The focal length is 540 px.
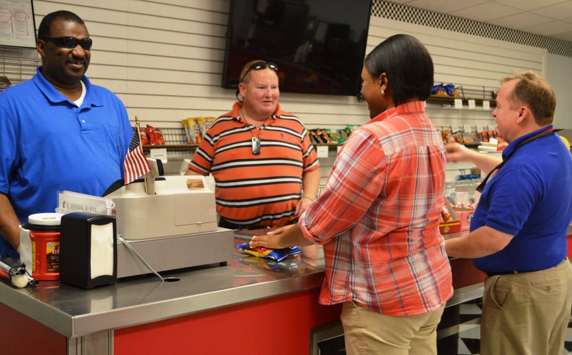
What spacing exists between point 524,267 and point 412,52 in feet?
4.04

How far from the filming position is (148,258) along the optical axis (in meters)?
1.81

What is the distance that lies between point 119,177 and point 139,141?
87 cm

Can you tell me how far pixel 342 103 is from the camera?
6235mm

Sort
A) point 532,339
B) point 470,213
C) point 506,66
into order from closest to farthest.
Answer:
point 532,339 < point 470,213 < point 506,66

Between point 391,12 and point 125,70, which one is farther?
point 391,12

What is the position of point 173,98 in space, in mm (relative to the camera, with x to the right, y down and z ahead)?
(-1005, -708, 4897)

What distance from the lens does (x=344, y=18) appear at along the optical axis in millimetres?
5709

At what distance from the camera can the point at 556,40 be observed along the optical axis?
8.88 m

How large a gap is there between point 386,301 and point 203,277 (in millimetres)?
625

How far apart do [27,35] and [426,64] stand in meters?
3.28

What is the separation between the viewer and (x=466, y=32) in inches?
291

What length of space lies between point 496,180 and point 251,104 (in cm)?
148

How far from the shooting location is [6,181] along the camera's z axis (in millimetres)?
2271

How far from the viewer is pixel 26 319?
5.50 ft

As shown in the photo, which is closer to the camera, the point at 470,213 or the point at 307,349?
the point at 307,349

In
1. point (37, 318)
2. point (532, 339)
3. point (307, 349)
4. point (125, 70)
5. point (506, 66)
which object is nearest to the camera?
point (37, 318)

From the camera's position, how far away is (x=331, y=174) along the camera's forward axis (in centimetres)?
177

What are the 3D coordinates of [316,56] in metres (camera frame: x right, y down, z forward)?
(0.31, -1.26, 5.65)

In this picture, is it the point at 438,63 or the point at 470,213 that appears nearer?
the point at 470,213

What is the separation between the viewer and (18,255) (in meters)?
2.34

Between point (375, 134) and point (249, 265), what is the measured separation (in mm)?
782

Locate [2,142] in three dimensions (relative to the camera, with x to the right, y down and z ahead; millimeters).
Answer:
(-1170, -144, 2267)
